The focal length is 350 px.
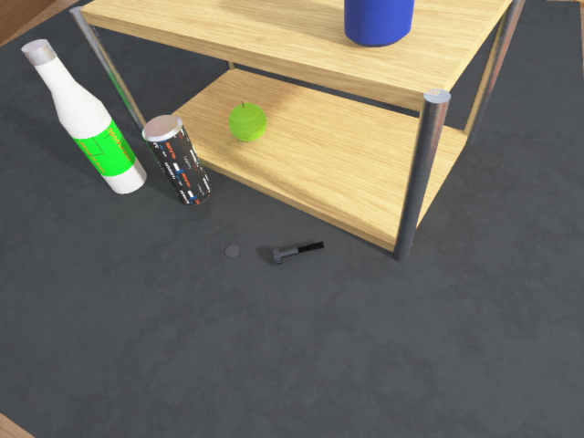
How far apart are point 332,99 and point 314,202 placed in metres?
0.244

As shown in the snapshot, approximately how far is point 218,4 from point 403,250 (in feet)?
1.226

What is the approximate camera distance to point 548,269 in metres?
0.408

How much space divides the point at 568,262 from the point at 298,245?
323 mm

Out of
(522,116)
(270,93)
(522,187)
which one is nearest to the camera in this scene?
(522,187)

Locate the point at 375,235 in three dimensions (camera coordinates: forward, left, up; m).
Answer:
(0.446, -0.107, -0.022)

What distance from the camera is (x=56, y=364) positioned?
16.21 inches

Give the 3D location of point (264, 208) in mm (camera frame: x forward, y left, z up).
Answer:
(520, 41, 16)

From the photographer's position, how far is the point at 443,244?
446mm

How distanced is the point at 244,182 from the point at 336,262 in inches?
8.02

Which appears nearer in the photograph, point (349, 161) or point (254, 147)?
point (349, 161)

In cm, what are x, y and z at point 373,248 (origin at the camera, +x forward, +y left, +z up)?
(45.5, -10.6, -3.9)

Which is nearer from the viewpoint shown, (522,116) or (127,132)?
(522,116)

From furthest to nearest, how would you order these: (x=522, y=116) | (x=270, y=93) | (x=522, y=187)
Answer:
(x=270, y=93) → (x=522, y=116) → (x=522, y=187)

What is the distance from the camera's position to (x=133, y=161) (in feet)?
1.831

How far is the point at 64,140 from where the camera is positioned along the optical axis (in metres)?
0.694

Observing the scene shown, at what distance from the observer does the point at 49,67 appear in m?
0.424

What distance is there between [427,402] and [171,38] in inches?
18.77

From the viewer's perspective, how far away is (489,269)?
0.417 m

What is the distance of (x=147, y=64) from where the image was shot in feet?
2.784

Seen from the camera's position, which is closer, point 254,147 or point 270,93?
point 254,147

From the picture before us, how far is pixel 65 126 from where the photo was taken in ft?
1.559

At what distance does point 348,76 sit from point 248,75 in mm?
483
